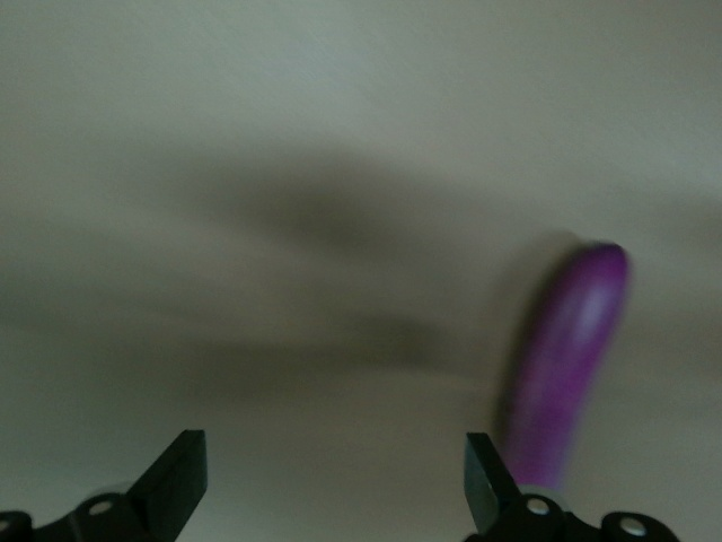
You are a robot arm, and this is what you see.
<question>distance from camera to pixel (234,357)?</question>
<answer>25.3 centimetres</answer>
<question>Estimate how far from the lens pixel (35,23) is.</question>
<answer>18.4 centimetres</answer>
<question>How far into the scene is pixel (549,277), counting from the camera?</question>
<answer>25.0 centimetres</answer>
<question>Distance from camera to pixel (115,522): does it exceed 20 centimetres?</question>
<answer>nope</answer>
